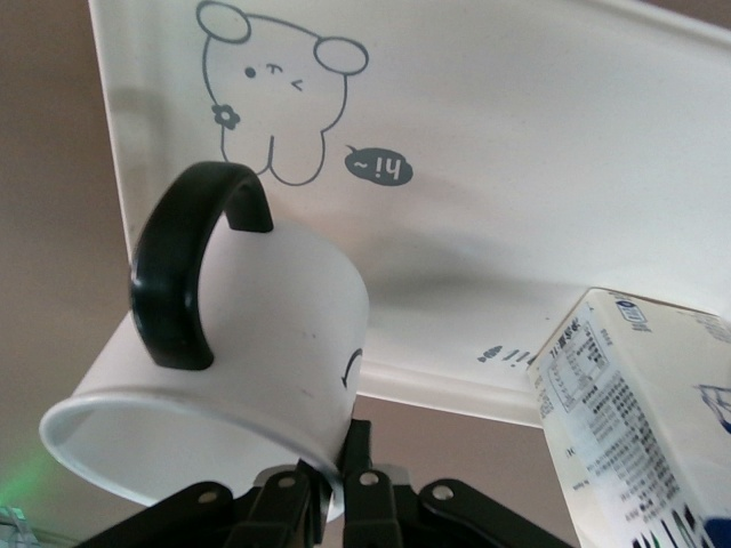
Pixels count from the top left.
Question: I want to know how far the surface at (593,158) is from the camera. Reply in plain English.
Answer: From the lens, the surface at (593,158) is about 17 cm away.

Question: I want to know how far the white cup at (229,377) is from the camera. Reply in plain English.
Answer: From the lens, the white cup at (229,377) is about 12 cm away.

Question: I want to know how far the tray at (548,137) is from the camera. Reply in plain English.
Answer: From the lens, the tray at (548,137) is about 17 cm away.

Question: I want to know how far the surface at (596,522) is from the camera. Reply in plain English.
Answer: From the lens, the surface at (596,522) is about 18 cm away.

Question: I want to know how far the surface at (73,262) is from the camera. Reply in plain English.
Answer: From the lens, the surface at (73,262) is about 23 cm away.

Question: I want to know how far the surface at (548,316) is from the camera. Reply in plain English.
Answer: From the lens, the surface at (548,316) is about 23 cm away.

